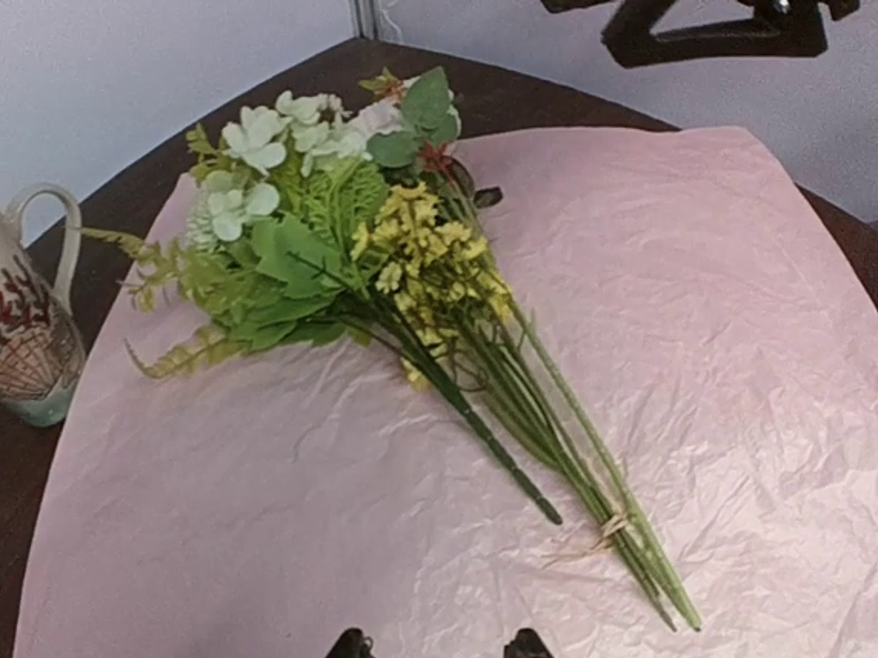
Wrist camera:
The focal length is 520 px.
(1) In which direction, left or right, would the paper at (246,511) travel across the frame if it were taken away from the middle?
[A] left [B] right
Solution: [A]
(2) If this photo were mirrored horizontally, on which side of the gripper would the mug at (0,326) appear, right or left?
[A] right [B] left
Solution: [A]
